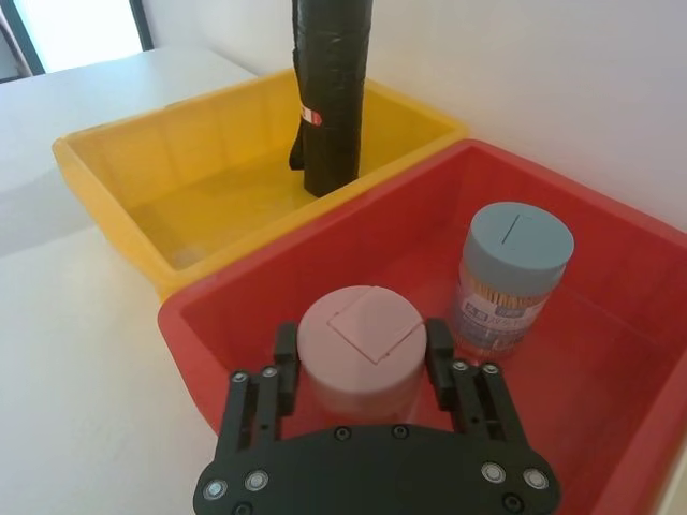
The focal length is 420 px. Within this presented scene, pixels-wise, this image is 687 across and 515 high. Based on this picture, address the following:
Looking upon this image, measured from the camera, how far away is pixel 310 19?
250 mm

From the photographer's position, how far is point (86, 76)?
0.512 meters

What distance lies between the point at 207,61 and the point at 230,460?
55.5 cm

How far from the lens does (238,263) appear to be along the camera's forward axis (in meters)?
0.203

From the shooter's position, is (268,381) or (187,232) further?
(187,232)

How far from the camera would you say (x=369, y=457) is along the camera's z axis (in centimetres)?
10.6

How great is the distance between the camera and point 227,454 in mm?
122

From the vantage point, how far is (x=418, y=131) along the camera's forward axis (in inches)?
12.95

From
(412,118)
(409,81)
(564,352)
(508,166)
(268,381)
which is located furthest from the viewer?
(409,81)

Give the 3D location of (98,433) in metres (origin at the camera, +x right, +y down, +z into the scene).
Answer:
(-0.122, 0.089, 0.211)

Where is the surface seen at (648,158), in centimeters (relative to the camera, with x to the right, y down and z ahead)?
(19.0, -6.2, 25.9)

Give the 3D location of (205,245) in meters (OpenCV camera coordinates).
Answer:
(-0.099, -0.009, 0.310)

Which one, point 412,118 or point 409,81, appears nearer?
point 412,118

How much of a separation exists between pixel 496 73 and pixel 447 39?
0.049 m

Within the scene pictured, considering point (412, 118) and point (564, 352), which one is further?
point (412, 118)

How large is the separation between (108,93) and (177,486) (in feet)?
1.479

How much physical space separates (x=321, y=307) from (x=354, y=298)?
0.046ft

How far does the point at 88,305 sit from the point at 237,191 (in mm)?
143

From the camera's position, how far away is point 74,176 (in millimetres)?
261

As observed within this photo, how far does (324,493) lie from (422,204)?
8.35 inches

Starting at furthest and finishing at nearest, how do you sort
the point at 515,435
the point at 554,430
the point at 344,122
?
the point at 344,122 > the point at 554,430 > the point at 515,435

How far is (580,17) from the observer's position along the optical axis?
0.822ft

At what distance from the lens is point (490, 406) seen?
13.8 centimetres
